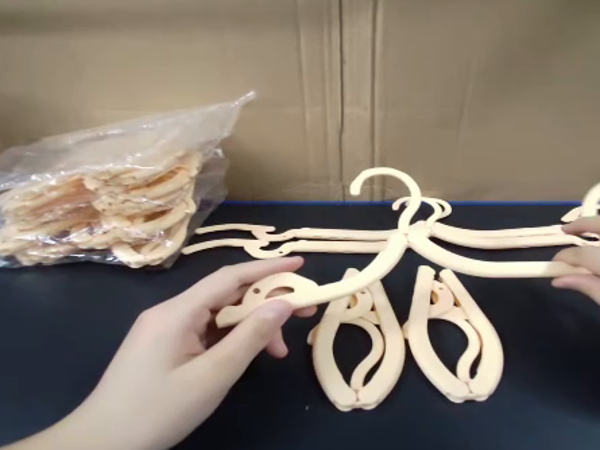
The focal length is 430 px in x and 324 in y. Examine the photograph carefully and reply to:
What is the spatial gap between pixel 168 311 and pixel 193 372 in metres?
0.038

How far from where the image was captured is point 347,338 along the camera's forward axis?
0.294m

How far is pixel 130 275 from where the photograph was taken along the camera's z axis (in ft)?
1.242

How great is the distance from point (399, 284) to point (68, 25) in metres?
0.433

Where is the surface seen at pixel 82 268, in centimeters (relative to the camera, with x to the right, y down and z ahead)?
(-17.8, 4.6, 39.2)

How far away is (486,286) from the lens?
1.074 feet

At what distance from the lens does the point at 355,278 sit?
26.3 cm

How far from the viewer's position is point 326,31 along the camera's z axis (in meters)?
0.369

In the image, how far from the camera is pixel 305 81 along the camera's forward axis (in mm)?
405

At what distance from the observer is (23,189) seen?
1.142 feet

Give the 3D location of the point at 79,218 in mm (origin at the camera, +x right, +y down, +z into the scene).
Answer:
(-186, -10, 397)

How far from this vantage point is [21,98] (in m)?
0.460

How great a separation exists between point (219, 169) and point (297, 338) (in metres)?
0.249

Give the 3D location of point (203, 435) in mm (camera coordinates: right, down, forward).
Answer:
(-47, 142, 249)

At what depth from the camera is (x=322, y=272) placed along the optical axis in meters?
0.381
